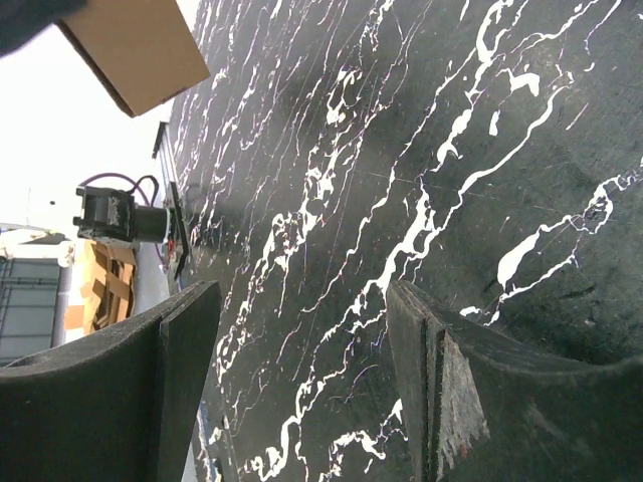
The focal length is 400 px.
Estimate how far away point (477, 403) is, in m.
0.068
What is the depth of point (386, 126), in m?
0.246
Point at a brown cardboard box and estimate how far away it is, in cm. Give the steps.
Position in the image: (137, 44)
Edge pixels: (92, 70), (183, 18)
Apparent span = √((183 − 92)² + (70 − 18)²) = 105 px
Real span ≈ 10.1 cm
Distance from the camera = focal length × real span ÷ apparent span = 400 × 10.1 ÷ 105 = 38.5 cm
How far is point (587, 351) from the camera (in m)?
0.142
